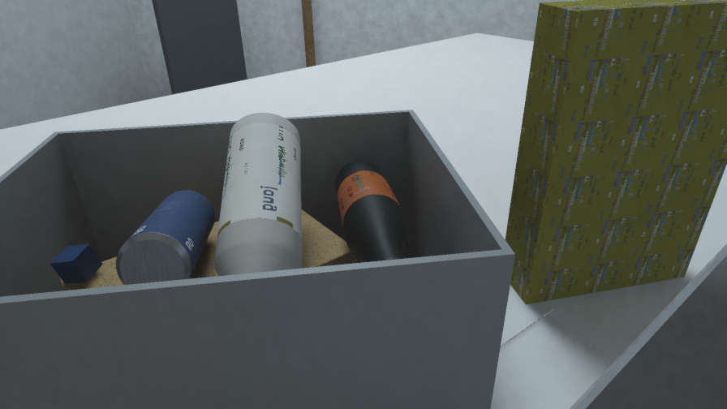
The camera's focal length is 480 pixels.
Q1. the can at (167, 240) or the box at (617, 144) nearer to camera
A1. The can

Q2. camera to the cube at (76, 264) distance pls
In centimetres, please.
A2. 41.5 centimetres

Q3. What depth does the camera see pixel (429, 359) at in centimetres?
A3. 34.6 centimetres

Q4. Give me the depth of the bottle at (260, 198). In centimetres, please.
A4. 39.3 centimetres

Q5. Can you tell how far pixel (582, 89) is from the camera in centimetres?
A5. 40.9 centimetres

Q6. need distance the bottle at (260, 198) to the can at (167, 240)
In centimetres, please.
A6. 7.8 centimetres

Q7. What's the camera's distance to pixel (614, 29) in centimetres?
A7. 39.0 centimetres

